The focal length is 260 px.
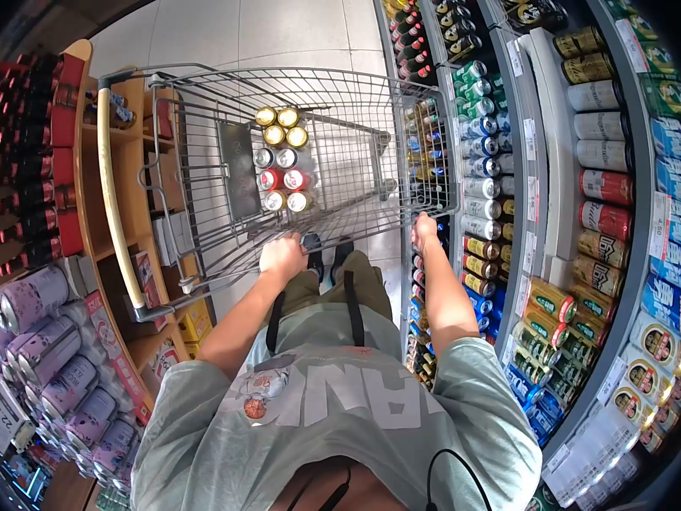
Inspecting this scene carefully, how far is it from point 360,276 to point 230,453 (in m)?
0.60

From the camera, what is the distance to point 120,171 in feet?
2.37

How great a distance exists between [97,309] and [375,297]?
0.81 m

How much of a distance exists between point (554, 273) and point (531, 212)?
0.559ft

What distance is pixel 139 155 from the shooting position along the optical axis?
736 millimetres

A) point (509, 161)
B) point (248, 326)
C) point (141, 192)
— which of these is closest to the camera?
point (248, 326)

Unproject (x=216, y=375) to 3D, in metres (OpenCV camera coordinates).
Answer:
(-0.176, 0.170, 0.314)

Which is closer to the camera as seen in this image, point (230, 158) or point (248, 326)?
point (248, 326)

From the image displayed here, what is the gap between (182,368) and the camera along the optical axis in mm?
304

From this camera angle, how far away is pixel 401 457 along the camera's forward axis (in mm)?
176

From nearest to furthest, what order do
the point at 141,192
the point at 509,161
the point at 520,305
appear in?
the point at 520,305, the point at 509,161, the point at 141,192

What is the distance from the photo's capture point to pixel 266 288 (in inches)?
19.03

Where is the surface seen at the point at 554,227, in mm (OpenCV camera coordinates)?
(552, -77, 502)

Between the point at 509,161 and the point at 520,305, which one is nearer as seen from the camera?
the point at 520,305

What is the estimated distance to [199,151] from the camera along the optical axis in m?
1.15

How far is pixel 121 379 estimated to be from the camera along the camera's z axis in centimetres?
51.9

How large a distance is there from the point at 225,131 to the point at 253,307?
0.45m

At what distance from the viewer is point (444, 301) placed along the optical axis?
0.43 metres

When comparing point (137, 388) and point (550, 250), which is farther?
point (137, 388)

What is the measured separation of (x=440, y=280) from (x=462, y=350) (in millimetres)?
165

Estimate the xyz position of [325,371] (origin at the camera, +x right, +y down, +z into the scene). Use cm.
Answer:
(-1.9, 15.3, 32.2)

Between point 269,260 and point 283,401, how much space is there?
32.5 centimetres

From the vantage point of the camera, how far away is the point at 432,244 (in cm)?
54.9
